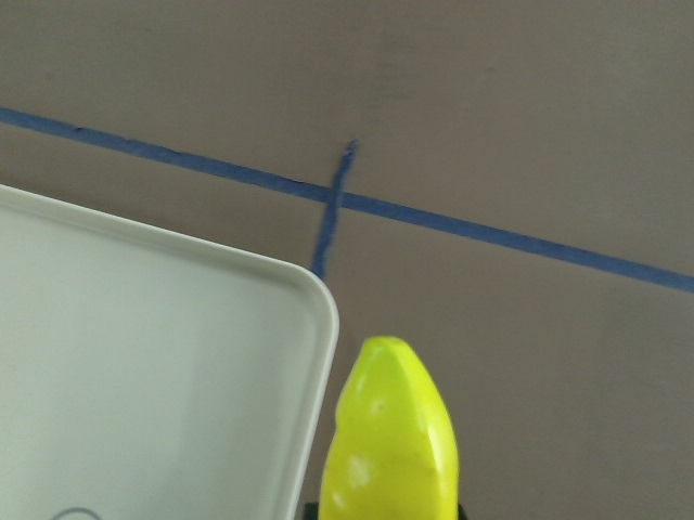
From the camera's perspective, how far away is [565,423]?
28.1 cm

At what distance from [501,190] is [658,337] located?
0.407ft

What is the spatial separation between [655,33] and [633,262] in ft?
0.527

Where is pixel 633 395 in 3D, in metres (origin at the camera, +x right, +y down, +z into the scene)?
(0.162, 0.075, 0.284)

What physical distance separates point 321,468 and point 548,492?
124mm

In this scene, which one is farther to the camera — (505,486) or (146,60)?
(146,60)

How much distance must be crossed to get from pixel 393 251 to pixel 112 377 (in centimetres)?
17.5

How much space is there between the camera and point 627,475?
0.275 meters

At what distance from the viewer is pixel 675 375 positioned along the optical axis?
0.940 feet

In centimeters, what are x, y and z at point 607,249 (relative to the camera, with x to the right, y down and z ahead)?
(15.6, -0.8, 30.2)

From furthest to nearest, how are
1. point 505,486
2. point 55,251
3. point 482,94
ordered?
1. point 482,94
2. point 55,251
3. point 505,486

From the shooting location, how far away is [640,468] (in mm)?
276

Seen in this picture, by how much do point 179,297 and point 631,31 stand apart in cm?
33.7

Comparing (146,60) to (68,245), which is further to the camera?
(146,60)

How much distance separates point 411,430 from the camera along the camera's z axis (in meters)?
0.126

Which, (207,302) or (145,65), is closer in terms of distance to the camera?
(207,302)

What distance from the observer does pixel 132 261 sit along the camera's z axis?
0.971 feet

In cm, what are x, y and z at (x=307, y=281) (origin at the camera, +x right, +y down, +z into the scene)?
(-2.3, 1.0, 28.8)

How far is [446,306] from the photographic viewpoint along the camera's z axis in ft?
0.964

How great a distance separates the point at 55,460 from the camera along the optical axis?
0.272 meters

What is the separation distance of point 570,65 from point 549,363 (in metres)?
0.193

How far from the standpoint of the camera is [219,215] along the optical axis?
0.304m

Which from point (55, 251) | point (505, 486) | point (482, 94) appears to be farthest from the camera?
point (482, 94)
